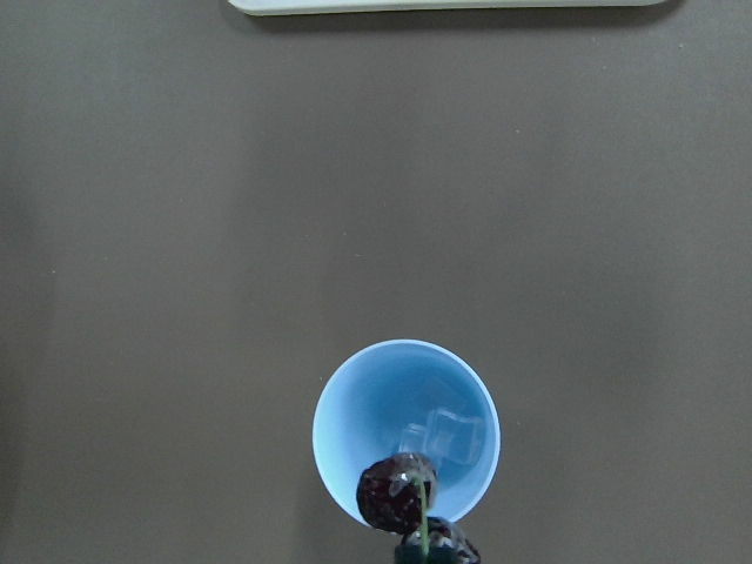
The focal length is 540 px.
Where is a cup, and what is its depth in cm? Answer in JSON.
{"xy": [403, 396], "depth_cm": 29.2}
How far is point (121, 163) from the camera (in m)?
0.378
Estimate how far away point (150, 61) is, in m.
0.388
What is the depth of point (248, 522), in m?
0.312
